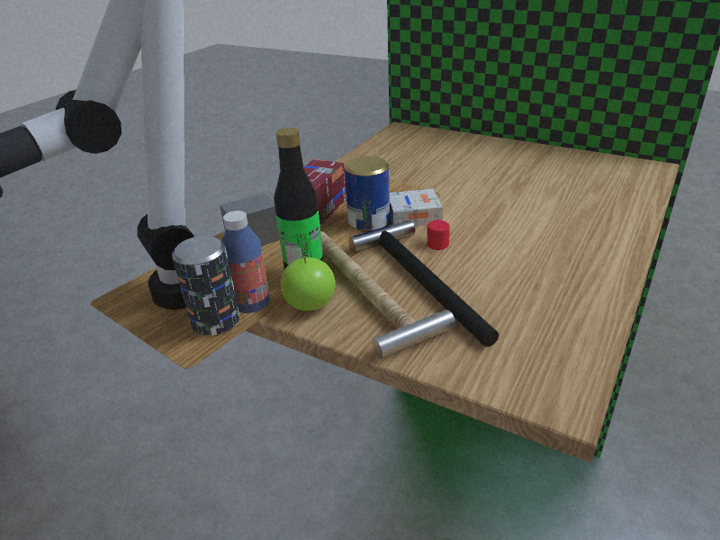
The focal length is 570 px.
Q1. Which of these is closer to the viewer: the cylinder at 437,235 or the bottle at 246,263?
A. the cylinder B. the bottle
A1. B

Q2. How far off is the hammer at 388,307 from whoever took this picture?
A. 228.4 centimetres B. 158.1 centimetres C. 75.7 centimetres D. 109.4 centimetres
A2. C

Q3. From the camera's point of view, is the can at 367,193 more than 44 centimetres away?
A. No B. Yes
A3. B

Q4. i need the depth for the surface at 89,148
A. 121.3 centimetres B. 69.6 centimetres
A4. B

Q5. If you stretched a string from the surface at 281,157 straight to the hammer at 388,307, how long would it be?
A. 14.4 centimetres B. 24.3 centimetres
A5. B

Q6. Does the surface at 688,467 fall at a range of less than 68 centimetres from the camera?
A. No B. Yes
A6. A

